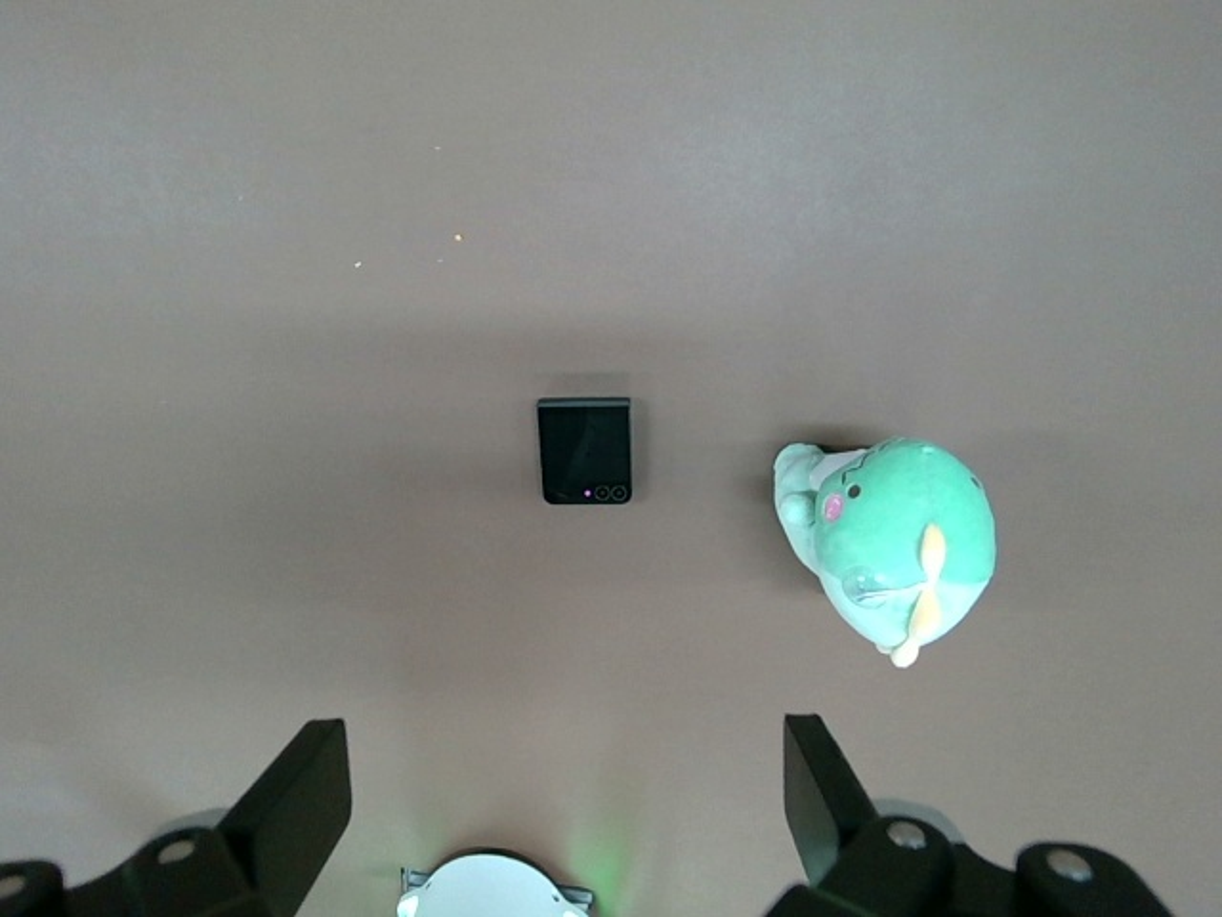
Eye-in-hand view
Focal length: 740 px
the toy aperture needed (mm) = 101
